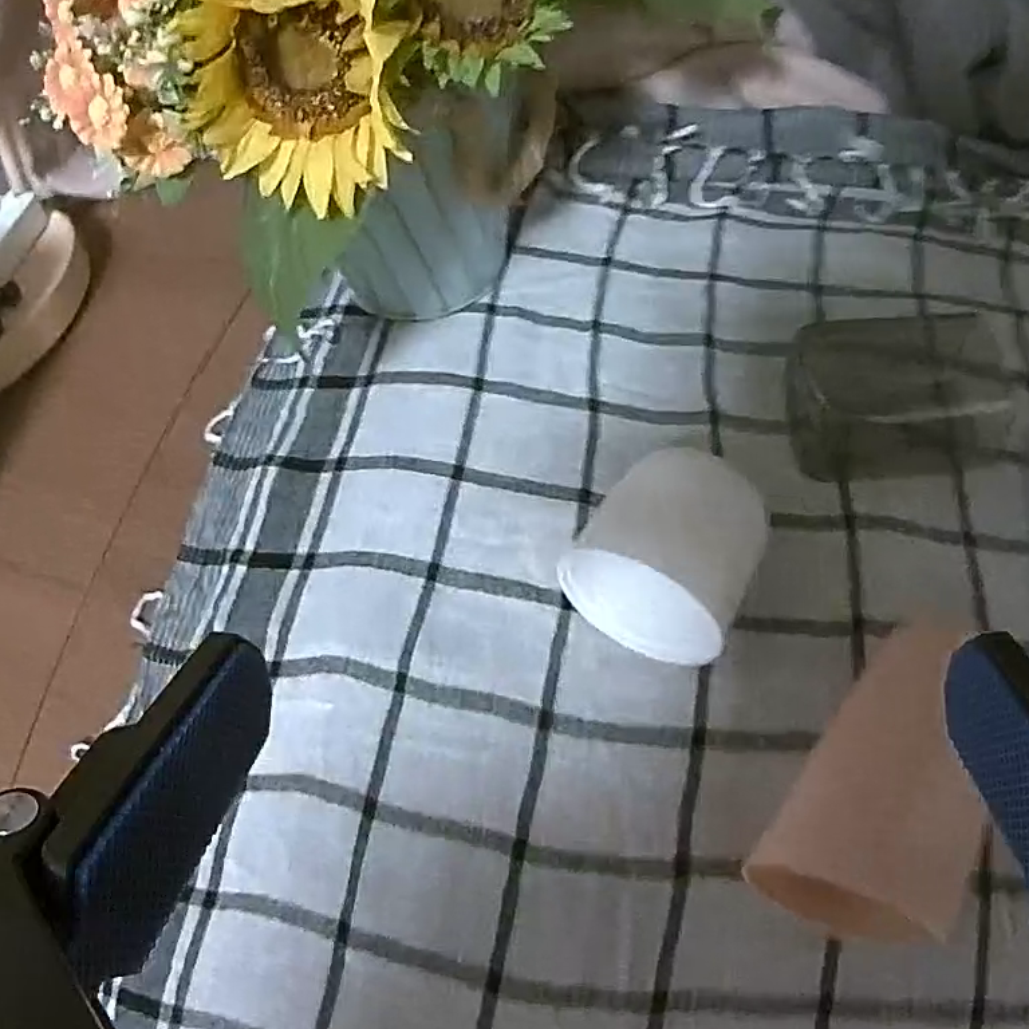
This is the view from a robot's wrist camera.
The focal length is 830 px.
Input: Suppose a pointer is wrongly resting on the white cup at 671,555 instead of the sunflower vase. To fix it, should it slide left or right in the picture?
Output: left
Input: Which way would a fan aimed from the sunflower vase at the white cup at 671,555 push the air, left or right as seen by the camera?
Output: right
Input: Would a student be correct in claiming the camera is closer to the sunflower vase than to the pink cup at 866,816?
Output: no
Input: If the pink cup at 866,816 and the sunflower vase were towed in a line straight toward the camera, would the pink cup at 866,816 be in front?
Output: yes
